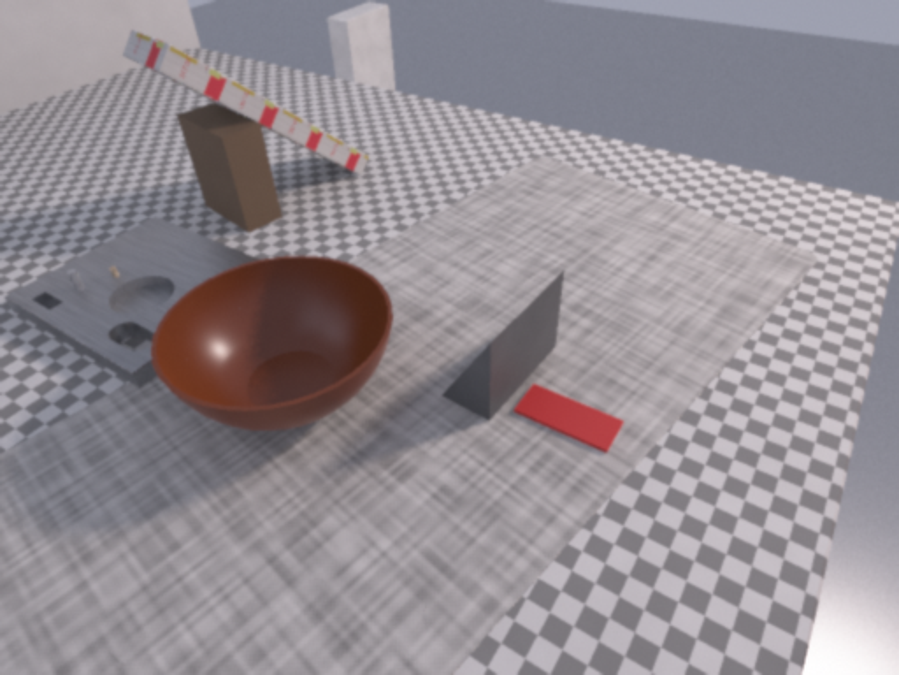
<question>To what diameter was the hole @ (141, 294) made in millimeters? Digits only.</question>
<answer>50</answer>
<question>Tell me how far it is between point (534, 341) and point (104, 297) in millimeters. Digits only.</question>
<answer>340</answer>
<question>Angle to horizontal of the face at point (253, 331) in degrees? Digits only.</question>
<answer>46</answer>
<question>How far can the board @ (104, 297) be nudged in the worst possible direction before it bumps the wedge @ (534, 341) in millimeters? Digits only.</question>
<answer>184</answer>
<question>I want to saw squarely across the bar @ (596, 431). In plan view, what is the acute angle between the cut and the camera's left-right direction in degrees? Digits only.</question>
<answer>56</answer>
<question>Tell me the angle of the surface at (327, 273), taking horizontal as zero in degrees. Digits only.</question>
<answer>74</answer>
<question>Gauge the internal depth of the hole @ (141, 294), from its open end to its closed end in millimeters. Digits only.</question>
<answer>9</answer>
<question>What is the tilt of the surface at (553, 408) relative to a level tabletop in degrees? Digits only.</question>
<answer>0</answer>
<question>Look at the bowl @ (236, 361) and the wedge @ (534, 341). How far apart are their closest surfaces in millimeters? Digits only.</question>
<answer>48</answer>
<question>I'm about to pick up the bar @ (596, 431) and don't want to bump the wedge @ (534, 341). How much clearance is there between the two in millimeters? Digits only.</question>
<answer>7</answer>
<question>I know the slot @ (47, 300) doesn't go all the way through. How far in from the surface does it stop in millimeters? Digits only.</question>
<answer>8</answer>
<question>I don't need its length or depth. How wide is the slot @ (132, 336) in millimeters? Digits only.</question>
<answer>22</answer>
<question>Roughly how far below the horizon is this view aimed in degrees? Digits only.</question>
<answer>42</answer>
